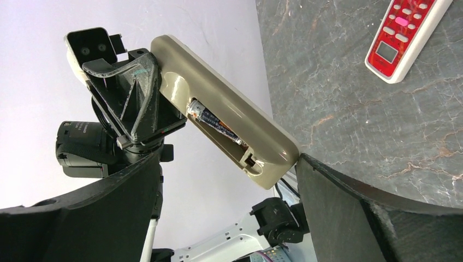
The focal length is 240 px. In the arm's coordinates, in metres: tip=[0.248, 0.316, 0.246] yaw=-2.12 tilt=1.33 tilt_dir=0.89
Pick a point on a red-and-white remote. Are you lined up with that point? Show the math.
Red-and-white remote: at (412, 18)
Spot straight below the gripper: (245, 154)
Error right in the image: about -0.102 m, after correcting for the viewing angle (in raw pixels, the point is right of the landing spot)
Error up in the image: about 0.035 m
Image right, in the arm's axes = (cos(yaw), sin(yaw)) = (cos(-2.12), sin(-2.12)) = (-0.522, -0.853)
Image up, in the arm's axes = (-sin(yaw), cos(yaw)) = (0.853, -0.522)
Move = error right * image right + error up * image up = -0.102 * (-0.522, -0.853) + 0.035 * (0.853, -0.522) = (0.083, 0.069) m
New position = tip + move = (0.248, 0.316) + (0.083, 0.069) = (0.331, 0.385) m
Distance to move = sqrt(0.083^2 + 0.069^2) = 0.108 m
Lined up (within 0.02 m)? 0.108 >= 0.02, so no
